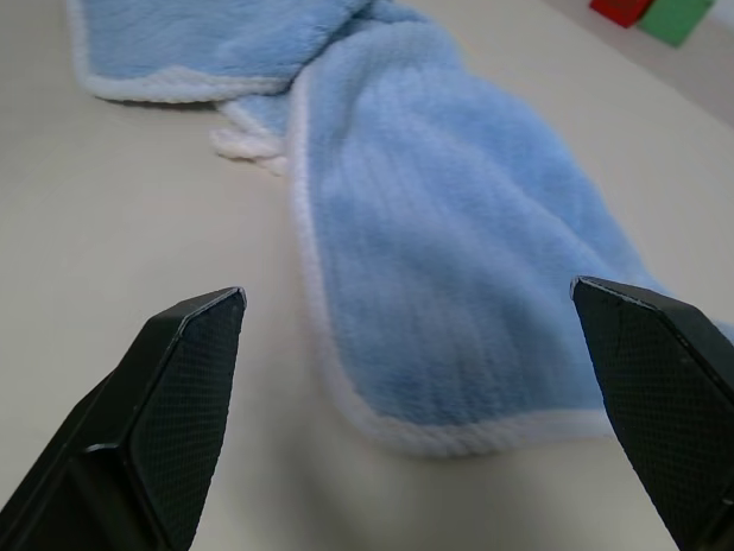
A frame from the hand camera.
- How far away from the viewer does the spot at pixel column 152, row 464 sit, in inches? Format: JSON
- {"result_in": 2.4}
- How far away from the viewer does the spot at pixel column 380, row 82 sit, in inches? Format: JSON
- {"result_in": 8.4}
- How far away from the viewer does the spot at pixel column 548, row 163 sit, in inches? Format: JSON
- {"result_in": 8.0}
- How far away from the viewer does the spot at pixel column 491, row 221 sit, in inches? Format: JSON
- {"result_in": 7.3}
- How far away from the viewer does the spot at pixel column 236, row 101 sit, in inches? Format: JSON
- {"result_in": 8.0}
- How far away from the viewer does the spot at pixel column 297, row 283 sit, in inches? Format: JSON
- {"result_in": 6.2}
